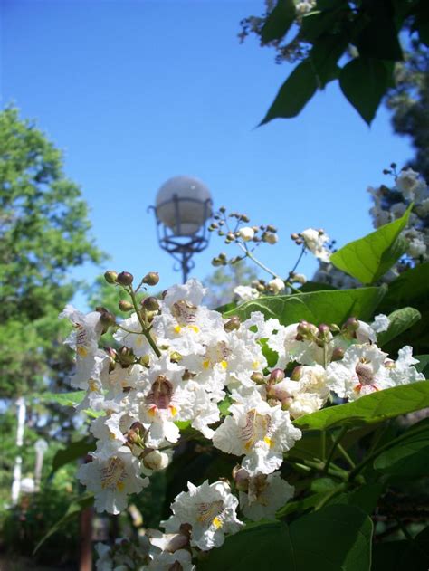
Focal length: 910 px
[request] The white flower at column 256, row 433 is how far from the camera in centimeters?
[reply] 60.7
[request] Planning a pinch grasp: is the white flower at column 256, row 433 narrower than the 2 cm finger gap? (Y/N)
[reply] N.
